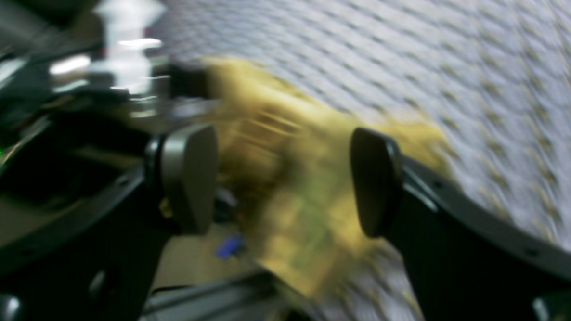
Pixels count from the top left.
**Question:** Give an estimate of the distance between the tan cloth at (273,128) and the spot at (287,222).
**Answer:** 66 millimetres

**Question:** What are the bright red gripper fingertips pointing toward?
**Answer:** The fingertips are dark grey, not red.

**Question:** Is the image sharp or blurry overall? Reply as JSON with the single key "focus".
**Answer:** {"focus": "blurry"}

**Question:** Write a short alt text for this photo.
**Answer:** A blurry wrist-camera view of a gripper's two dark fingers over a crumpled tan item on a patterned metallic-looking surface.

**Question:** From this vantage point, how far off is the tan cloth at (273,128)?
**Answer:** 179 millimetres

